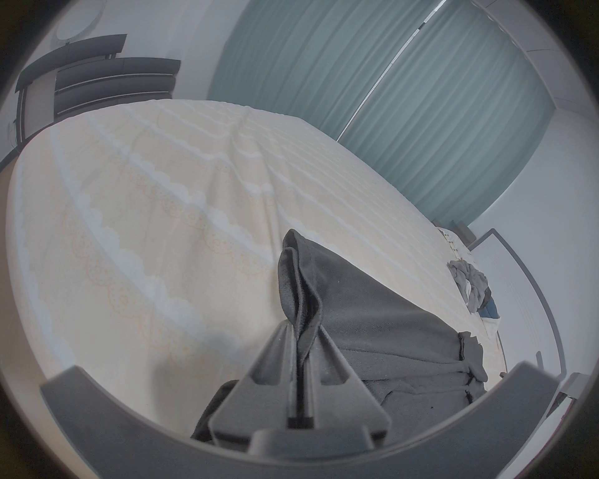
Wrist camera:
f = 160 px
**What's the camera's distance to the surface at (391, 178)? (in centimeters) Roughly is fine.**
Looks like 138 centimeters.

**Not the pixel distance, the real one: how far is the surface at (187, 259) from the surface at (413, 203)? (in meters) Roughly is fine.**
Close to 1.87 meters.

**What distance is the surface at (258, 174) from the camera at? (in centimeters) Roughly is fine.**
It's roughly 21 centimeters from the lens.

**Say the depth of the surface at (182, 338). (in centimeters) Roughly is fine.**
Around 7 centimeters.

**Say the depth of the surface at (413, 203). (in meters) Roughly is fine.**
It's roughly 1.43 meters from the lens.

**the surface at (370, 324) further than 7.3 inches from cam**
No

